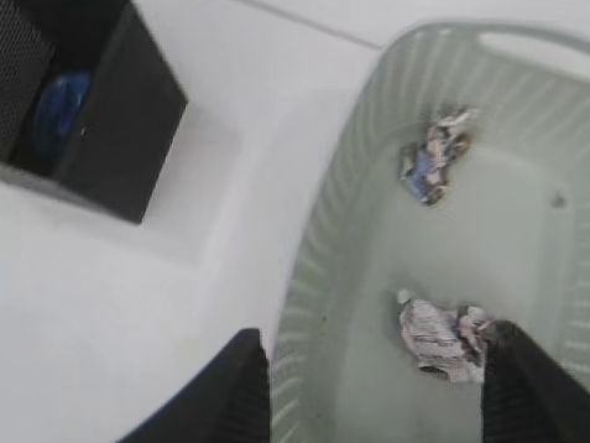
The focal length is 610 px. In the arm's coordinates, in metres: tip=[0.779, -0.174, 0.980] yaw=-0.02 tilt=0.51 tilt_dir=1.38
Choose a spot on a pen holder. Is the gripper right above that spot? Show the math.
Pen holder: at (82, 104)
Going straight down, the gripper lands at: (332, 292)
Gap right in the image ~ -0.090 m
Gap up in the image ~ 0.071 m
Image right, in the arm's axes = (cos(yaw), sin(yaw)) = (cos(-0.02), sin(-0.02)) = (1.000, -0.020)
Image up, in the arm's axes = (-sin(yaw), cos(yaw)) = (0.020, 1.000)
Move = gap right * image right + gap up * image up = -0.090 * (1.000, -0.020) + 0.071 * (0.020, 1.000) = (-0.089, 0.073) m
Target = tip + move = (0.779, -0.174) + (-0.089, 0.073) = (0.690, -0.101) m
Length of the move = sqrt((-0.089)**2 + 0.073**2) = 0.115 m
Lined up (within 0.02 m)? 0.115 >= 0.02, so no
